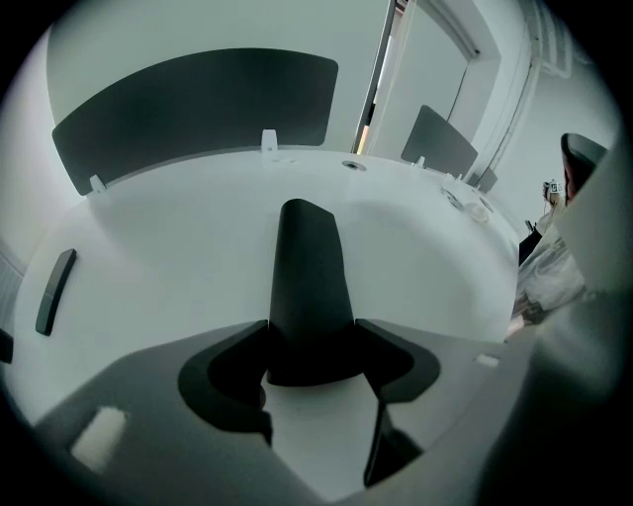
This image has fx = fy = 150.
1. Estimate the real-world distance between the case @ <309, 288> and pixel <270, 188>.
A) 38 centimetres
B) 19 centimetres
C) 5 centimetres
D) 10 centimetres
B
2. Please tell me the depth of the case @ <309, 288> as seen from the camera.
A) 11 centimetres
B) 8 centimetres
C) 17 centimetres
A
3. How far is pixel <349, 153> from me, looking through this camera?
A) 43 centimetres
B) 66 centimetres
A
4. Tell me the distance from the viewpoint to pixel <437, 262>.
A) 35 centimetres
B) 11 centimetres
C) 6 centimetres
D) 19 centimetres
D
